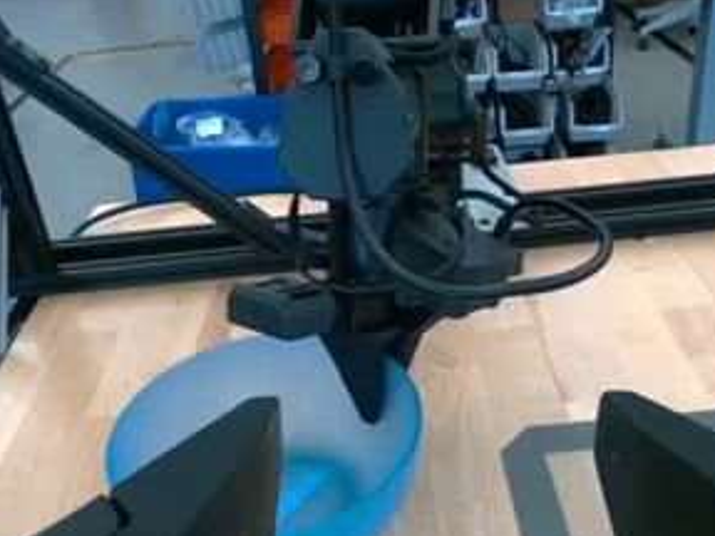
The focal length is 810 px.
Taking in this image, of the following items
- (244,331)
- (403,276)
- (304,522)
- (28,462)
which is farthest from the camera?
(244,331)

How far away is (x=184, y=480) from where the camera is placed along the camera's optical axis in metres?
0.076

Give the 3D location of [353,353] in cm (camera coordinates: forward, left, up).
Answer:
(44.5, 0.2, -4.8)

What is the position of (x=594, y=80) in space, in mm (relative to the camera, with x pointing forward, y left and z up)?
(2302, -679, 535)

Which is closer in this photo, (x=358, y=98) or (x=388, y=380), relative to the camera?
(x=358, y=98)

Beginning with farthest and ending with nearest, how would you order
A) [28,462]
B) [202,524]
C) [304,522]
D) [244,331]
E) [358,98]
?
1. [244,331]
2. [28,462]
3. [304,522]
4. [358,98]
5. [202,524]

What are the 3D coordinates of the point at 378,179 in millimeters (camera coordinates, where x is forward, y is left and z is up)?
(365, -10, 40)

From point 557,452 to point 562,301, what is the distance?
0.173 meters

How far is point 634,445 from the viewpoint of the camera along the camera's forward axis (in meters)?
0.092

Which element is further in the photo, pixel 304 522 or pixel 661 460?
pixel 304 522

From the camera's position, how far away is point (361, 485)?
0.468 meters

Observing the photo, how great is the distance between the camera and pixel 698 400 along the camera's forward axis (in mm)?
512

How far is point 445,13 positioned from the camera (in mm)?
416

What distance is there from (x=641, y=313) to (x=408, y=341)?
22.6 centimetres

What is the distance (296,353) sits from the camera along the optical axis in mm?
489

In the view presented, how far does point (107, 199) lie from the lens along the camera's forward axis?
2879mm

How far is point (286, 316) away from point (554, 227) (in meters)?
0.377

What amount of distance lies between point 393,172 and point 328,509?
211 millimetres

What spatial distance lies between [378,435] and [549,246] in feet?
0.999

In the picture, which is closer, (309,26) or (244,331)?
(309,26)

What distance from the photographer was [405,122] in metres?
0.358

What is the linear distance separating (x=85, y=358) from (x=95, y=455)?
121mm

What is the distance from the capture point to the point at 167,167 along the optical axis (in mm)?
666
